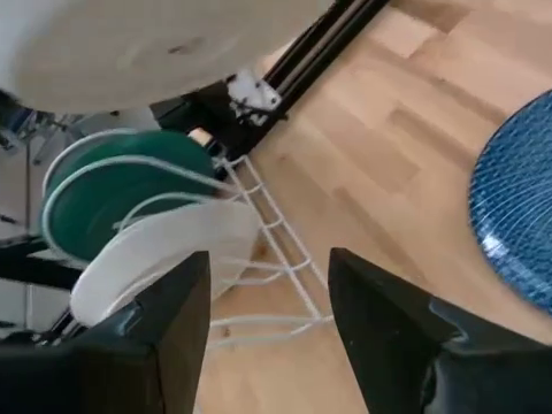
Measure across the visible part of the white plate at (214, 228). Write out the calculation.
Real span: about 18.8 cm
Opposite edges: (78, 279), (256, 238)
Span in the image = sqrt((256 - 78)^2 + (279 - 238)^2) = 183 px
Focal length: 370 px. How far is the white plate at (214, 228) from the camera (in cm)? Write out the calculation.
Distance = focal length * real span / span in the image = 370 * 18.8 / 183 = 38.0 cm
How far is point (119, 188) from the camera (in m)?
0.443
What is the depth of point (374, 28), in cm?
49.7
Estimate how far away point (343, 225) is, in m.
0.431
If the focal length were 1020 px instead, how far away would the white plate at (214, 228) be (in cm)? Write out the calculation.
Distance = focal length * real span / span in the image = 1020 * 18.8 / 183 = 104.8 cm
